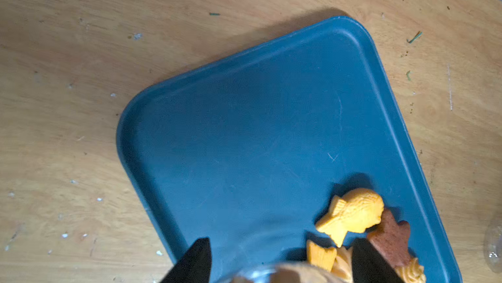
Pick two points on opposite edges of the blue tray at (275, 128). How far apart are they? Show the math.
Real size ≈ 23.2 cm
Edges: (168, 252), (417, 158)
Apparent size = √((417 - 168)² + (252 - 158)²) = 266 px
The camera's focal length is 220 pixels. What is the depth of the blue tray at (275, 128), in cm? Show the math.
Depth = focal length · real size / apparent size = 220 · 23.2 / 266 = 19.2 cm
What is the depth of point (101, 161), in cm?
14.4
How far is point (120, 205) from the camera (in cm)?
14.6
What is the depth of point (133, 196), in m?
0.15
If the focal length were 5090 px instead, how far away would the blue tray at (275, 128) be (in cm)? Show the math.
Depth = focal length · real size / apparent size = 5090 · 23.2 / 266 = 443.9 cm
